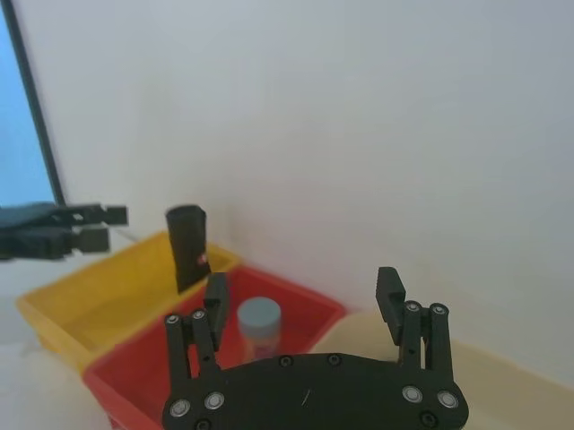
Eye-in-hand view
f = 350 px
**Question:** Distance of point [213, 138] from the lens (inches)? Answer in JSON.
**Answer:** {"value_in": 19.6}

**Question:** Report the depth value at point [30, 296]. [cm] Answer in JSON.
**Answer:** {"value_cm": 44.0}

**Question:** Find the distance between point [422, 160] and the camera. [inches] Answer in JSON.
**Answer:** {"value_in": 13.5}

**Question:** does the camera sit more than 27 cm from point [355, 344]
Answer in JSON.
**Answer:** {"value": true}

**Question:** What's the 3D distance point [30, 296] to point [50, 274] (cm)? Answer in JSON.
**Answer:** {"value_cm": 16.5}

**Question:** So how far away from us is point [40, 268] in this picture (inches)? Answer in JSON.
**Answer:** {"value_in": 23.7}

